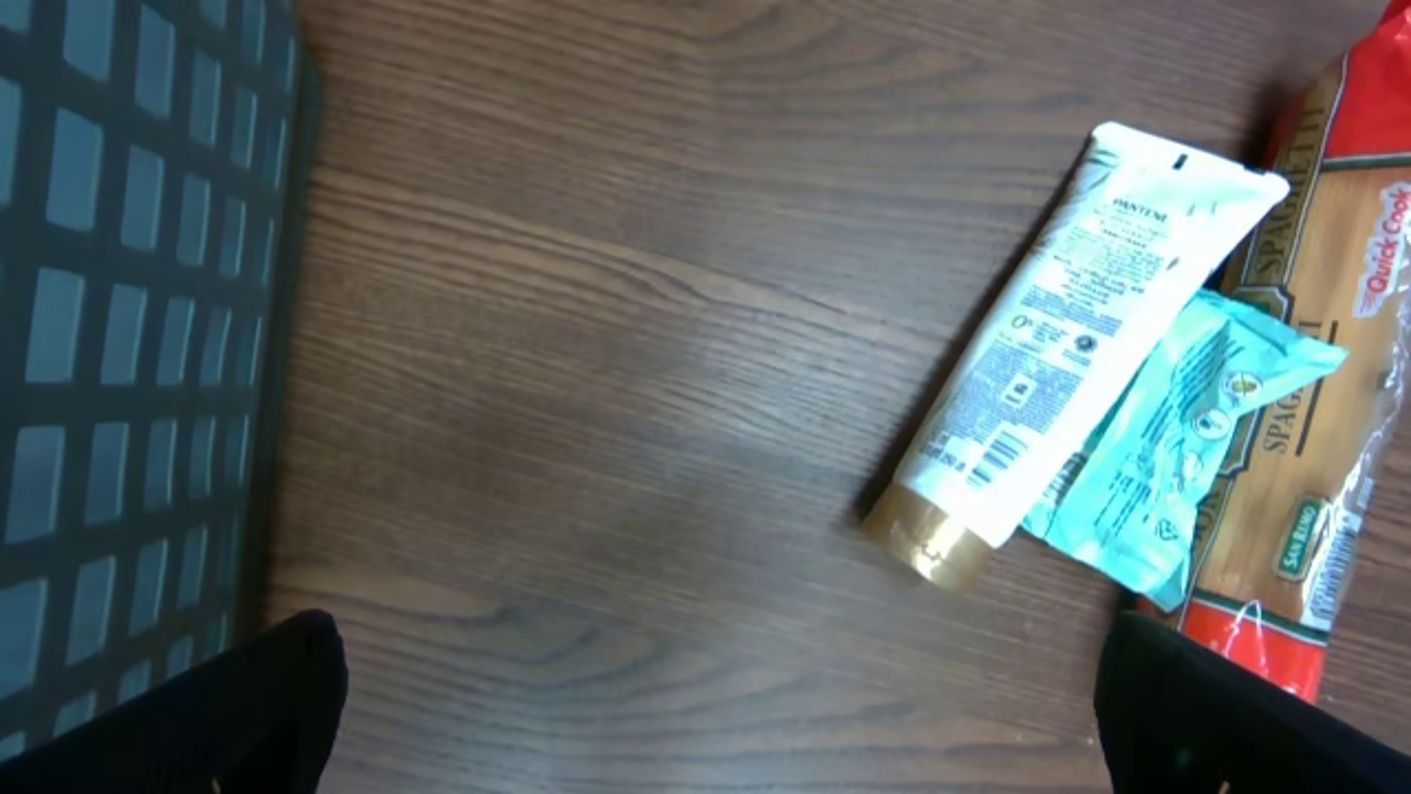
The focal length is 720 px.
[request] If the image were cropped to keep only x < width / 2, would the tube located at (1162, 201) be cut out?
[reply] yes
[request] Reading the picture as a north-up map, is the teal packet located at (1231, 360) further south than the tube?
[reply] yes
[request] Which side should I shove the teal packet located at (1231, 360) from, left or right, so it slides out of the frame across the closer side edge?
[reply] left
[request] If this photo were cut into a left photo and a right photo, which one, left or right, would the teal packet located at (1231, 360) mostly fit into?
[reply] right
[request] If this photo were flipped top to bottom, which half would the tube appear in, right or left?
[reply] right
